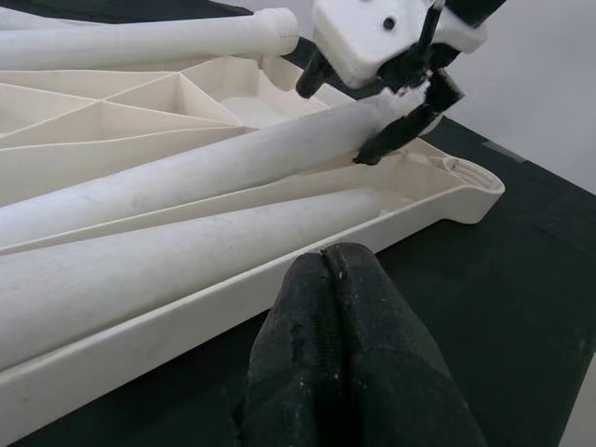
Input: How far is the point at [429, 194] from me, looking through this camera? I need it in cm. Digits only.
Output: 33.1
Input: How far is the point at [208, 127] from where the picture was taken? I need it in cm. Digits only.
Output: 24.3
Input: How much is the distance from the point at [119, 347] to the point at [148, 326]? I need it in cm. Digits only.
Output: 1.2
Input: From this vantage point, how far off is the point at [25, 427]? I need it in cm. Digits only.
Output: 13.2
